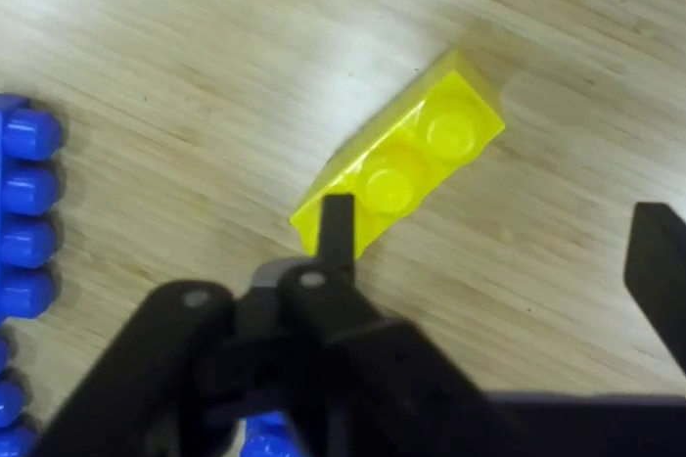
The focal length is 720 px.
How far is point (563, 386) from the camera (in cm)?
39.1
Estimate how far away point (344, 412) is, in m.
0.099
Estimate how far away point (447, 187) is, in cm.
37.1
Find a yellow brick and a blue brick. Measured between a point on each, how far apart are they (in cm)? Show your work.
Yellow brick: pixel (426, 135), depth ~ 27.5 cm
Blue brick: pixel (13, 130), depth ~ 37.0 cm
Offset in the image plane ~ 20.5 cm
Depth offset = 37.0 - 27.5 = 9.5 cm
Straight-line distance = sqrt(offset in the image plane**2 + depth offset**2) = sqrt(20.5**2 + 9.5**2) = 22.6 cm
